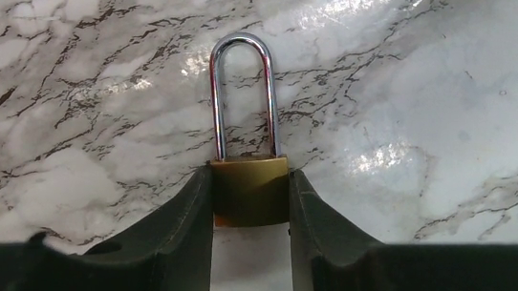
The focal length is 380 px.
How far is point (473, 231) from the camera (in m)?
0.157
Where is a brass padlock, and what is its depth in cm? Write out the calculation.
Pixel: (249, 183)
Opposite edges: (240, 32), (253, 225)
Size in the image = sqrt((253 - 240)^2 + (225 - 32)^2) = 193 px
Real size: about 7.4 cm
Distance = focal length * real size / size in the image = 380 * 7.4 / 193 = 14.6 cm
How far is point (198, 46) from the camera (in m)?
0.144
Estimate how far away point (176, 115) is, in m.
0.149
